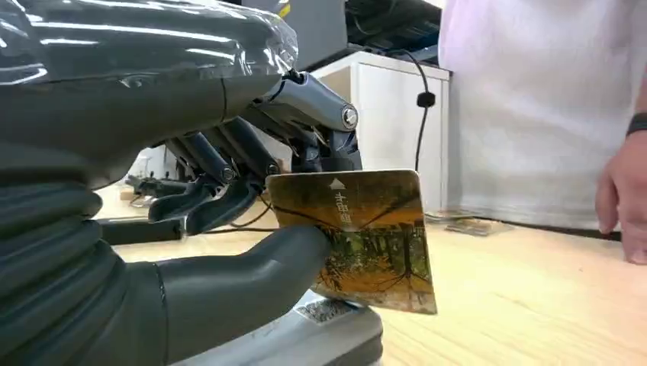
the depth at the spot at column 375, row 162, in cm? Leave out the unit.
46.8
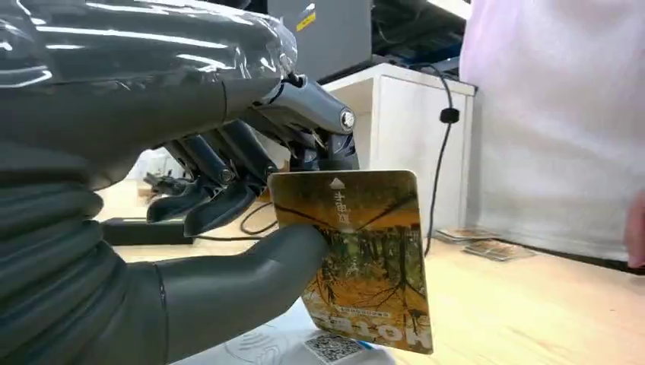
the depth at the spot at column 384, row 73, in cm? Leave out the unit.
46.2
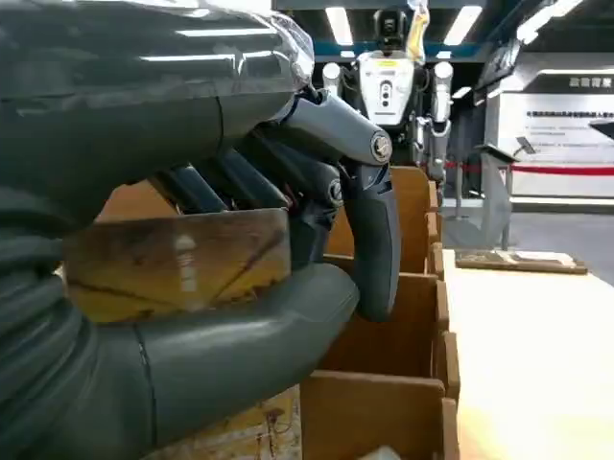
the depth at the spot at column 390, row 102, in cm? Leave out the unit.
194.2
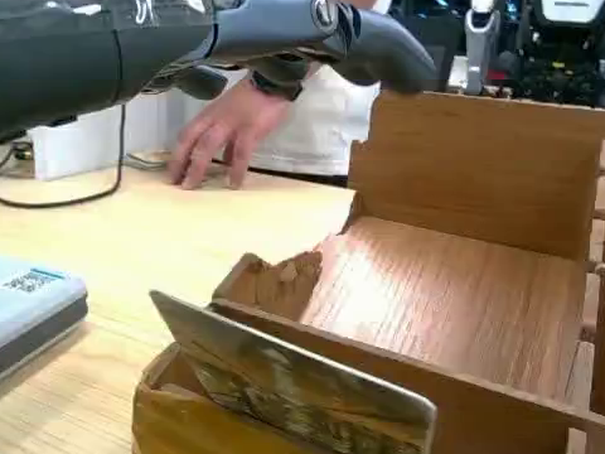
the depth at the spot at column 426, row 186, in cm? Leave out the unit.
24.6
